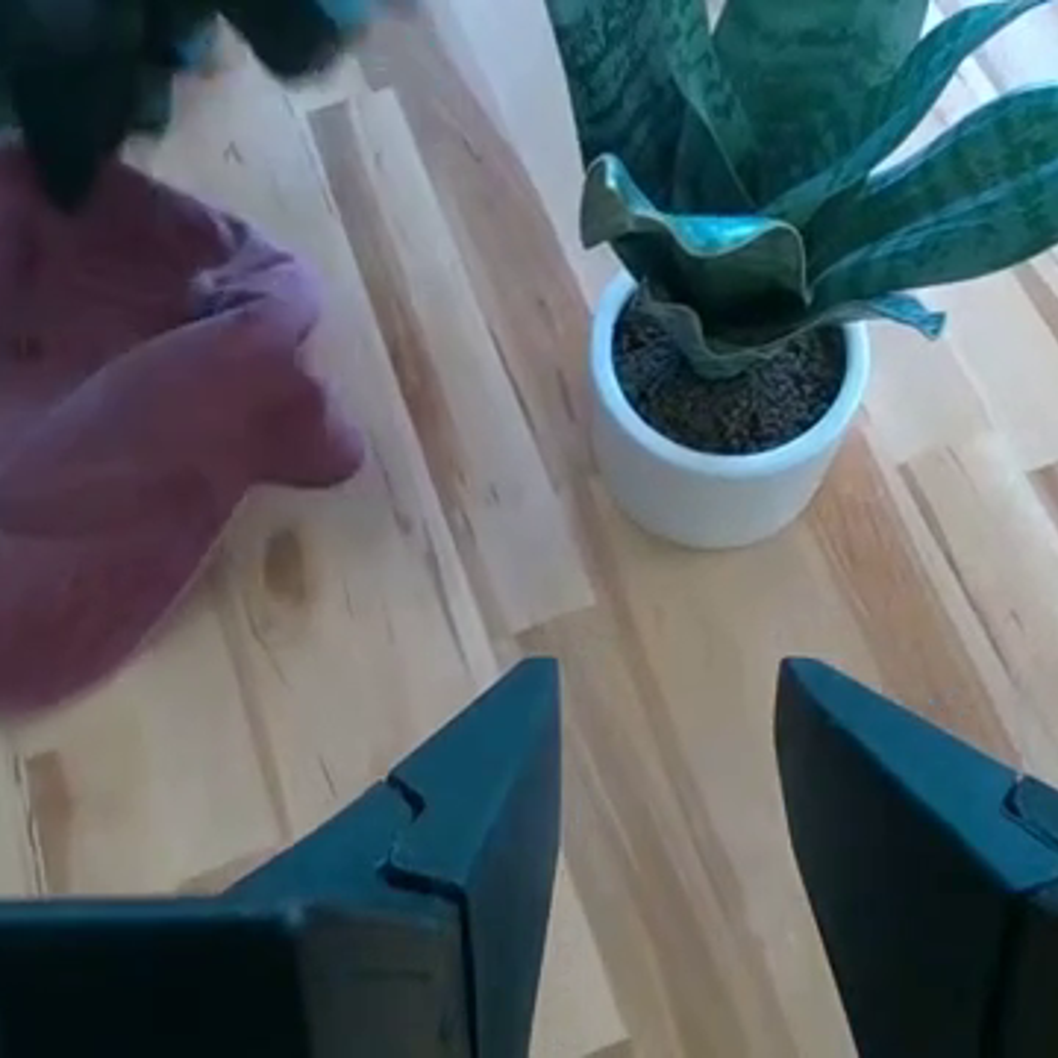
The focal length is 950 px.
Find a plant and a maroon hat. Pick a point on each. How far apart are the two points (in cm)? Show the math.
Plant: pixel (747, 116), depth ≈ 26.2 cm
Maroon hat: pixel (101, 392), depth ≈ 34.6 cm
Difference in the image plane ≈ 23.2 cm
Depth difference = 34.6 - 26.2 = 8.4 cm
Total distance = √(difference in the image plane² + depth difference²) = √(23.2² + 8.4²) = 24.7 cm
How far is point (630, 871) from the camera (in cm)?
33.6
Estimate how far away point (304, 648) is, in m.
0.368
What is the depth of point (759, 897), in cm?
33.2
